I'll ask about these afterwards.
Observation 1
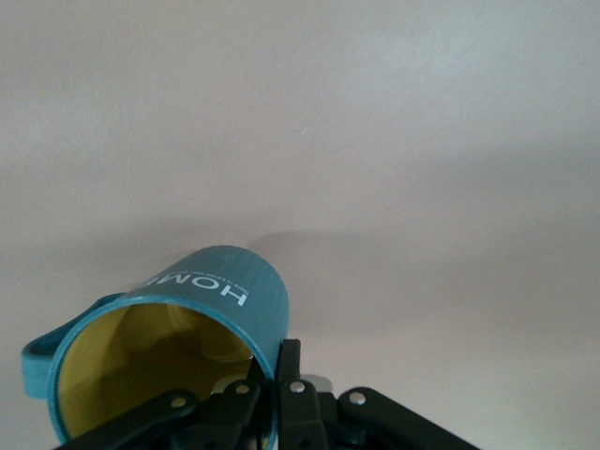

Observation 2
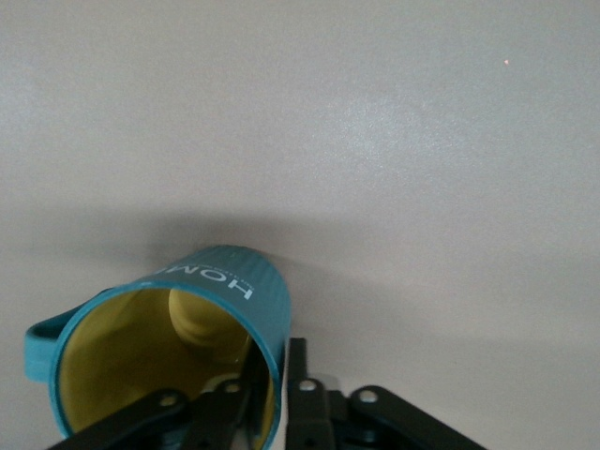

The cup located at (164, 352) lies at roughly 201 mm from the camera.
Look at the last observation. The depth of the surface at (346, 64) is 199 mm.
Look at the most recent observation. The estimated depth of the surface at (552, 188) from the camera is 205 mm.
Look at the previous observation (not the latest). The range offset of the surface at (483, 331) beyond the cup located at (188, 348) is 65 mm.
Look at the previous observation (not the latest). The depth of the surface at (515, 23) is 237 mm.
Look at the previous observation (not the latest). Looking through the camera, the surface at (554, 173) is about 259 mm away.
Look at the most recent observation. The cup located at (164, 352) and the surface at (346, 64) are 189 mm apart.
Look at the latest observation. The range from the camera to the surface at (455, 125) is 202 mm.
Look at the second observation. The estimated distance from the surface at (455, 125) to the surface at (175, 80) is 159 mm.
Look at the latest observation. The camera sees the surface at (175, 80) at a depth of 203 mm.
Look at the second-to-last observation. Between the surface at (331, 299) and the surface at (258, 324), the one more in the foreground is the surface at (258, 324).
